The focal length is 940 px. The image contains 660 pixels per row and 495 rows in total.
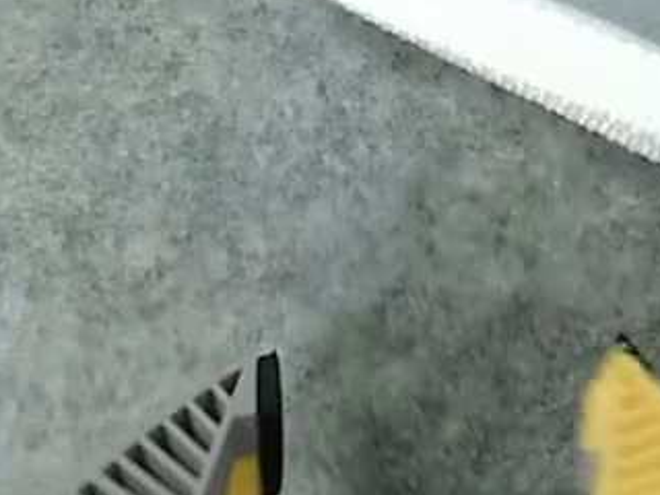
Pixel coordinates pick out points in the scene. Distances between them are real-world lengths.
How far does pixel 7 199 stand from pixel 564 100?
0.088 m

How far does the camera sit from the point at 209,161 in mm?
144

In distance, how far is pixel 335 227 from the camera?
0.139 metres

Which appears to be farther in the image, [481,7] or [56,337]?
[56,337]

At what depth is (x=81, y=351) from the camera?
0.473ft

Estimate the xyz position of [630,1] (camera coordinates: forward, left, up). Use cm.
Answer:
(13.5, -4.3, 3.5)

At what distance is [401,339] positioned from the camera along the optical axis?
136 mm

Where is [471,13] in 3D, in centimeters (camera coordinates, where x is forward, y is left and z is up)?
(12.3, -1.9, 3.1)

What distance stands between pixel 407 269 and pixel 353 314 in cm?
1.0

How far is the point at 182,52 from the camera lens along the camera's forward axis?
14.7 cm

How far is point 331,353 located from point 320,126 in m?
0.034

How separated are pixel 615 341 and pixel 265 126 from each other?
2.36 inches

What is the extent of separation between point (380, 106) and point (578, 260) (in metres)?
0.037

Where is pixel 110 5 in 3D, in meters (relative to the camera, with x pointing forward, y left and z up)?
(0.150, 0.035, 0.039)

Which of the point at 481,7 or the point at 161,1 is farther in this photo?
the point at 161,1

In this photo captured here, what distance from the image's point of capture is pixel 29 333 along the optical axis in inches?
5.75

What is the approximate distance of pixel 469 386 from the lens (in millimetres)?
134

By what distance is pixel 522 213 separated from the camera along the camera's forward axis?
0.135 m

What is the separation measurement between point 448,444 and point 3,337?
0.232ft

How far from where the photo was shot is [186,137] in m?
0.145
